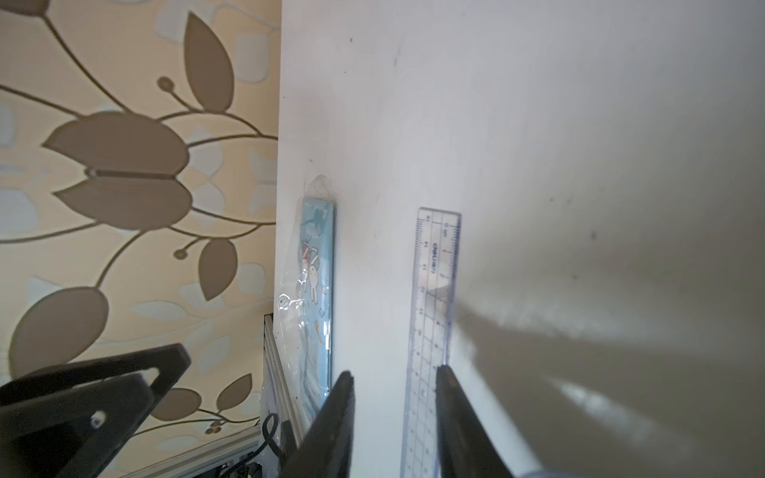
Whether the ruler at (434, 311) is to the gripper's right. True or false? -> True
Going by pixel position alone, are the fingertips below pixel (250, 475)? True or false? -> False
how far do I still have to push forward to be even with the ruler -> 31 millimetres
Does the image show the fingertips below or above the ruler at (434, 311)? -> Below
